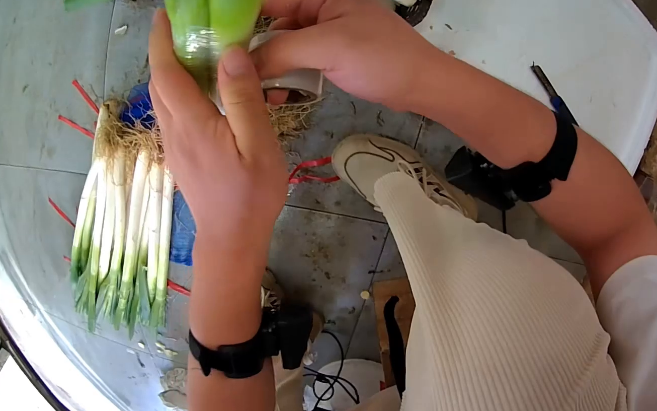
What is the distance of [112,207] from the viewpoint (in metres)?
0.51

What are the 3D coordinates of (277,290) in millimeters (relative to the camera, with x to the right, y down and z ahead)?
(-111, 181, 646)

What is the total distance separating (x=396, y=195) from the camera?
1.060 ft

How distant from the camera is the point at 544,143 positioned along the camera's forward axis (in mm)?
166

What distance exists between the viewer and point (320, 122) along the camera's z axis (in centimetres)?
50.0

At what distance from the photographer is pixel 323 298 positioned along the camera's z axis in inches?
25.82

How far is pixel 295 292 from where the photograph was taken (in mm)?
653

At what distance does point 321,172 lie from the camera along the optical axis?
0.54 meters

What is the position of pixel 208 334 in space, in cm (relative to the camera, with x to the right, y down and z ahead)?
(-9.4, 9.6, 21.0)

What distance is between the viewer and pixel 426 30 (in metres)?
0.40

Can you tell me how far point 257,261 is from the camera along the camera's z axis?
0.21m

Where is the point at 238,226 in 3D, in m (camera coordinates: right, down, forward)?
(-0.056, 0.013, 0.188)
